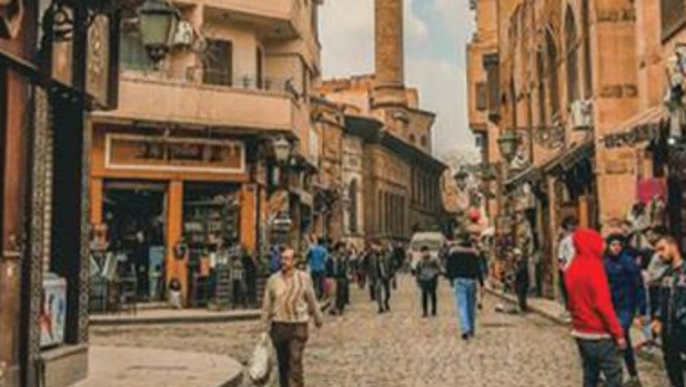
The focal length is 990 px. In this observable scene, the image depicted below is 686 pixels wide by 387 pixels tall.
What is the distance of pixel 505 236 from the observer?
130 feet

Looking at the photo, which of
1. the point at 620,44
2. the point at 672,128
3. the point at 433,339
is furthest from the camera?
the point at 620,44

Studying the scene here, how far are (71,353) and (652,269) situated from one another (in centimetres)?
672

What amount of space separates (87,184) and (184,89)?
14140 mm

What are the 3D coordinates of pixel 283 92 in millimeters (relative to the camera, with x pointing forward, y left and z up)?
(29066, 1729, 2951)

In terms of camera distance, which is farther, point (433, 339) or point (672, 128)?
point (433, 339)

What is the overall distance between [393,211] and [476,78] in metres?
20.7

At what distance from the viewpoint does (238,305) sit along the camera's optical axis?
2614cm

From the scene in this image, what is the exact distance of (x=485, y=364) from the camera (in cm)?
1369

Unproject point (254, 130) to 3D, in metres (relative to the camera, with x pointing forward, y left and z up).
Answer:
(28.14, 2.48, 1.78)

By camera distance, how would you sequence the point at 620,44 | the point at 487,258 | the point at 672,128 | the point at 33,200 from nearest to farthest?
1. the point at 33,200
2. the point at 672,128
3. the point at 620,44
4. the point at 487,258

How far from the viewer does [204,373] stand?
12.6 meters

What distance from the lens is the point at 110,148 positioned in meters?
26.8

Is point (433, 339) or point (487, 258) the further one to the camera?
point (487, 258)

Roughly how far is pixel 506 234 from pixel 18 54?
1213 inches

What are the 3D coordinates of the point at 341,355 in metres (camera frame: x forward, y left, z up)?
(15.44, 0.02, -2.51)

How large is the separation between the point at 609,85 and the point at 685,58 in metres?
7.69

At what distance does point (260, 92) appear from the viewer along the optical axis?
2815cm

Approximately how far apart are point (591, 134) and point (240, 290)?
10.0m

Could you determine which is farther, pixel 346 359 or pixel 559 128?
pixel 559 128

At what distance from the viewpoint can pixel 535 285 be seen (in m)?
30.8

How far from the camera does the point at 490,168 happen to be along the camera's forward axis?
41.4 m

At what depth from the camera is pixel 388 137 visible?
67.8m
